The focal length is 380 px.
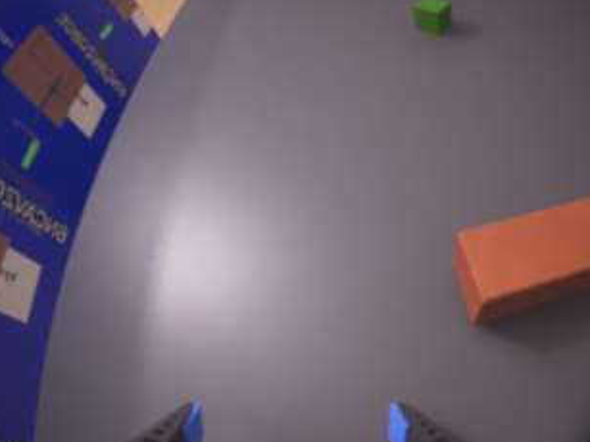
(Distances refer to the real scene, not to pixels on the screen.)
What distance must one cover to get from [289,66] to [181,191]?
14.3 cm

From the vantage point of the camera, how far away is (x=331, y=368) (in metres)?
0.171

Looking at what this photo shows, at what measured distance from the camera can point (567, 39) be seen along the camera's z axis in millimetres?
241

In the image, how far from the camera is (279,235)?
0.220 meters

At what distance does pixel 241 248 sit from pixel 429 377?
0.130 meters

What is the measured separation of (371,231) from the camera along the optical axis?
203 millimetres

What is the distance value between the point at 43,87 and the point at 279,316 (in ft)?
1.630

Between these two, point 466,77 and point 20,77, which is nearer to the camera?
point 466,77

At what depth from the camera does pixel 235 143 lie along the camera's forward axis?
276 millimetres

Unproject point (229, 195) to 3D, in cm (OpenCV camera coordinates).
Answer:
(-4.4, -1.8, 25.0)

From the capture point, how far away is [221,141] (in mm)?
283

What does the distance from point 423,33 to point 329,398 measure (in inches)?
11.49

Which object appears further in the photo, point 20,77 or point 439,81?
point 20,77

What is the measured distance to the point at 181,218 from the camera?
25.4cm

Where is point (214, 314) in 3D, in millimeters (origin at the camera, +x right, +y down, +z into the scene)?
(-46, 53, 206)

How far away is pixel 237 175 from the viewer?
257 millimetres

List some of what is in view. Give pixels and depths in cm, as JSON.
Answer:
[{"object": "block", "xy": [544, 254], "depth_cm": 13.4}]
